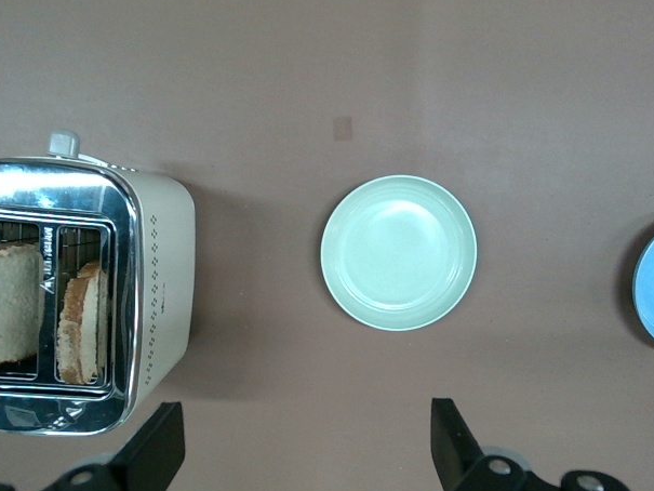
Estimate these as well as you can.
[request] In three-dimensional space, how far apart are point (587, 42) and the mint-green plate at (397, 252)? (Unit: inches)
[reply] 14.3
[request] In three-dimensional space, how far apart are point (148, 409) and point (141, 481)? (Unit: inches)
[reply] 20.0
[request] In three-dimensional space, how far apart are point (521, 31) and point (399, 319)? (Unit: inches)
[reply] 15.7
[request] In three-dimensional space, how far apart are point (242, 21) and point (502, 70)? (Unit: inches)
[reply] 13.1
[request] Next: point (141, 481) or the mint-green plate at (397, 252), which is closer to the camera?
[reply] point (141, 481)
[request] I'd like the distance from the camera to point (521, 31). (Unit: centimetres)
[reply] 52.7
